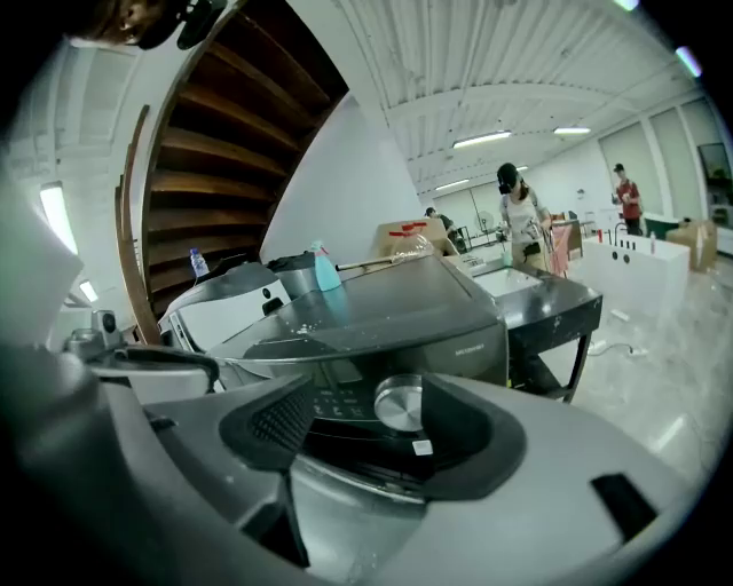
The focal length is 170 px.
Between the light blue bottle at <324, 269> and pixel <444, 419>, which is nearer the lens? pixel <444, 419>
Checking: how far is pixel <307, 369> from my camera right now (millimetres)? about 181 millimetres
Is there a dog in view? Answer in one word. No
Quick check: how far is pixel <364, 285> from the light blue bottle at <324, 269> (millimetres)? about 218 millimetres
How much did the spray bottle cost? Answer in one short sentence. I can't tell its price from the photo.
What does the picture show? A gripper is in front of a dark appliance with a round silver knob, in a white room with wooden stairs and a few people in the background.
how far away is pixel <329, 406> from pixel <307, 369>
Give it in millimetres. about 58 millimetres
